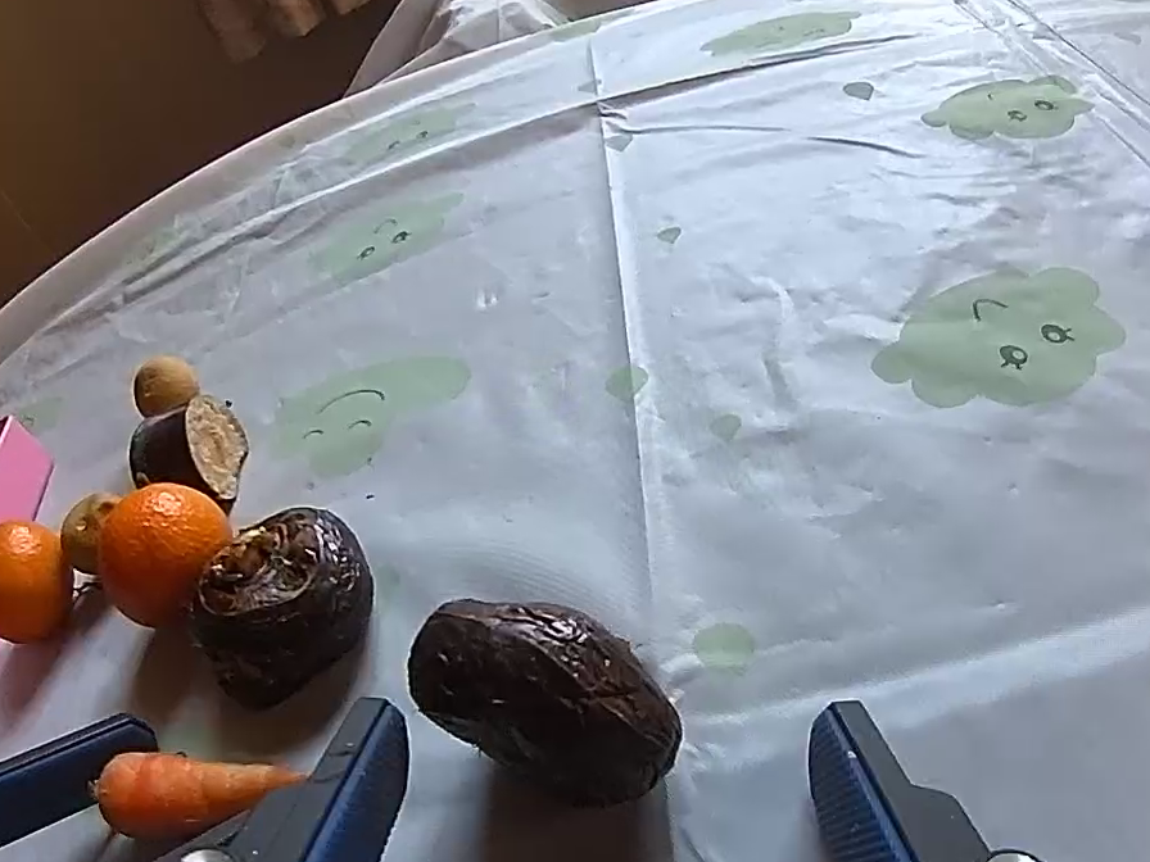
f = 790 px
Query: To push the dark wrinkled fruit at (x=543, y=720) away from the carrot, should I put my hand on the right or left side of the dark wrinkled fruit at (x=543, y=720), as seen from the camera?
Result: Left.
Query: After the carrot and the dark wrinkled fruit at (x=543, y=720) trade places, the dark wrinkled fruit at (x=543, y=720) ends up on which side of where it started in the image, left or right?
Result: Left.
